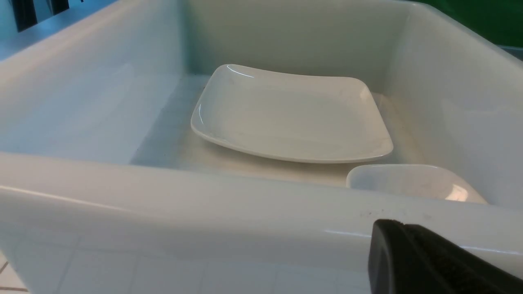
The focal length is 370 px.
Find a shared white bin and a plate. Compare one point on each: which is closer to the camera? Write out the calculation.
Shared white bin: at (111, 223), depth: about 12.0 cm
Plate: at (284, 116), depth: about 46.8 cm
Depths: 12.0 < 46.8
Closer: shared white bin
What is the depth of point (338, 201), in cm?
12.7
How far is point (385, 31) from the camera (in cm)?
52.9
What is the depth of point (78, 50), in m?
0.28
